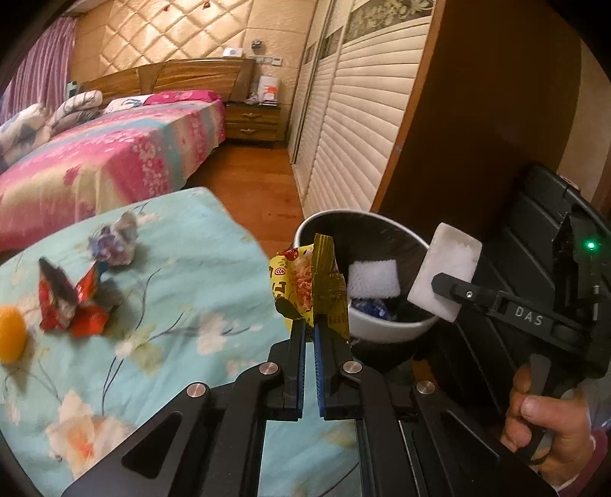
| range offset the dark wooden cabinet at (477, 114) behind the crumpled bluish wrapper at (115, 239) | 11.7 cm |
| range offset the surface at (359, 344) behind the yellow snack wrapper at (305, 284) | 10.2 cm |
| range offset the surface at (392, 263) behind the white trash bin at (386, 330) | 14.8 cm |
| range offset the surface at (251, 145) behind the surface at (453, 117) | 169.9 cm |
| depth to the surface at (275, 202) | 134.0 cm |
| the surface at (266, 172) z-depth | 162.8 cm |
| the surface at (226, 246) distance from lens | 27.8 cm |
